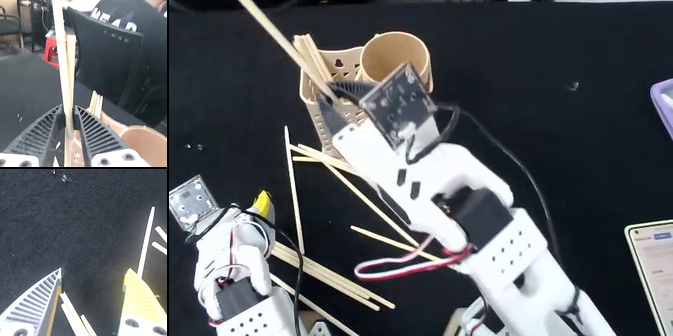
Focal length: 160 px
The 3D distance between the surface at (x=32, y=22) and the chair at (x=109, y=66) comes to one hundred fifty centimetres.
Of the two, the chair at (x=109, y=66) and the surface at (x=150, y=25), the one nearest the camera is the surface at (x=150, y=25).
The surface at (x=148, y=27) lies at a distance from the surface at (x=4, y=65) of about fifty-four centimetres.
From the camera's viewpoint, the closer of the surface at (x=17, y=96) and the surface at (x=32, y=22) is the surface at (x=17, y=96).
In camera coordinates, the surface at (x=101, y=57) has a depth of sixty-eight centimetres.
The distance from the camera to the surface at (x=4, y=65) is fifty-six centimetres.
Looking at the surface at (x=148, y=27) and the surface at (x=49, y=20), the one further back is the surface at (x=49, y=20).
